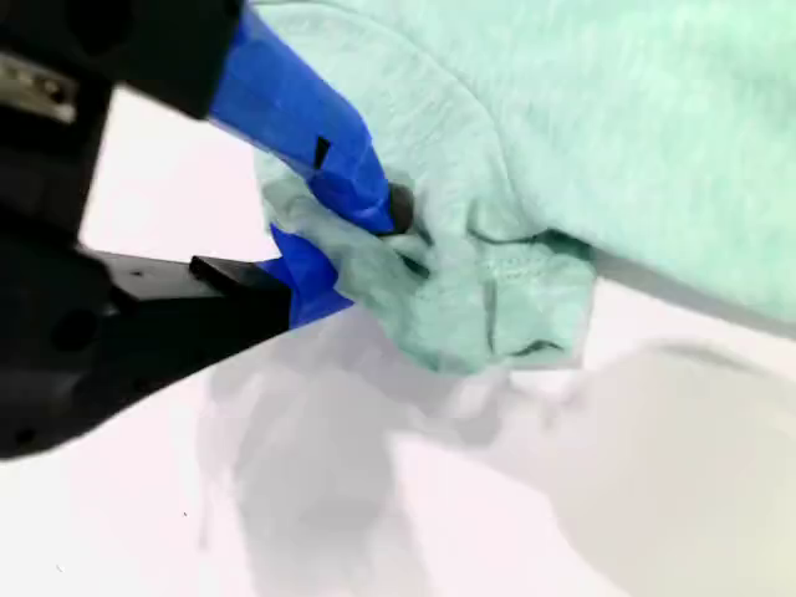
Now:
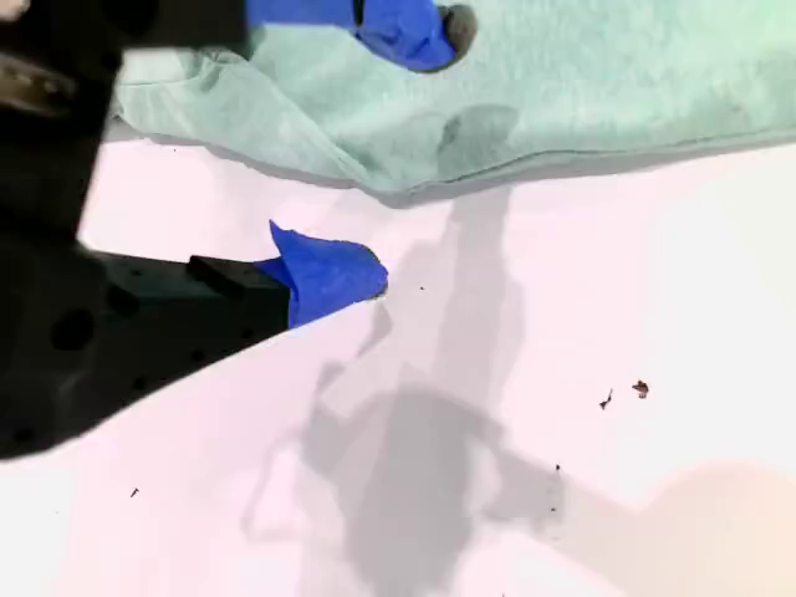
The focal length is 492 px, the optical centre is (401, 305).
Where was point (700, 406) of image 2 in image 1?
out of view
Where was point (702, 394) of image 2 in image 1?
out of view
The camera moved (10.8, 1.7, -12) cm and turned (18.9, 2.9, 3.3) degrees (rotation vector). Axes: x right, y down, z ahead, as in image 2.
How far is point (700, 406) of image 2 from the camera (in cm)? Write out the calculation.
In image 1: out of view, so can't triangulate
Depth by eye ≈ 7.1 cm
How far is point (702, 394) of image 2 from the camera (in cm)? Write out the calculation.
In image 1: out of view, so can't triangulate
Depth by eye ≈ 7.1 cm
